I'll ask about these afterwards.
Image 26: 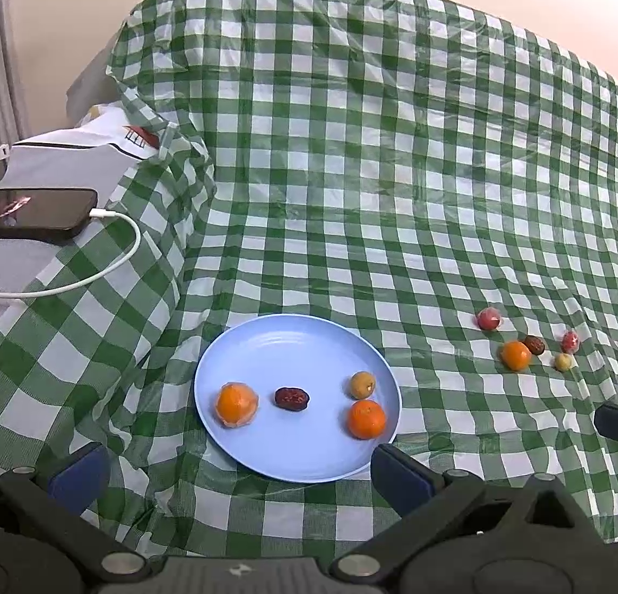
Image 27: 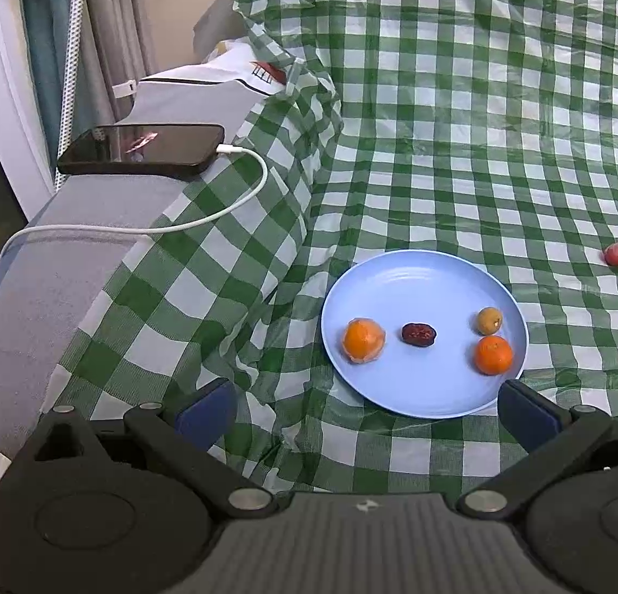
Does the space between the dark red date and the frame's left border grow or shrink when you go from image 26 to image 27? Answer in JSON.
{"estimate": "grow"}
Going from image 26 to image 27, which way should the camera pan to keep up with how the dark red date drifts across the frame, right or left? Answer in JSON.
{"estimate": "right"}
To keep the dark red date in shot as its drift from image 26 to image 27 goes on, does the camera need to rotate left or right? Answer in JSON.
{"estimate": "right"}
